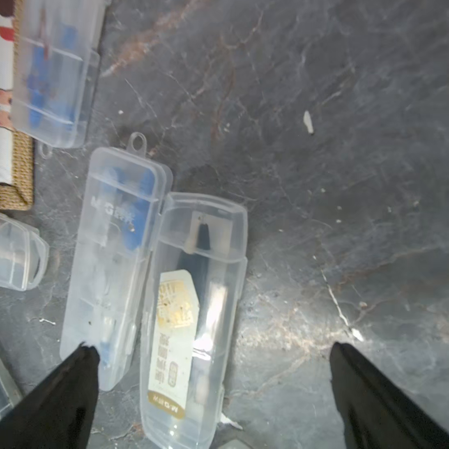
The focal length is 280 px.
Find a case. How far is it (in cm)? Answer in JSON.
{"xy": [128, 183], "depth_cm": 13.7}
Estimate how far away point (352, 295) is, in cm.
12.1
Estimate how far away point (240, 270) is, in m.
0.129
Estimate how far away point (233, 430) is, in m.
0.152
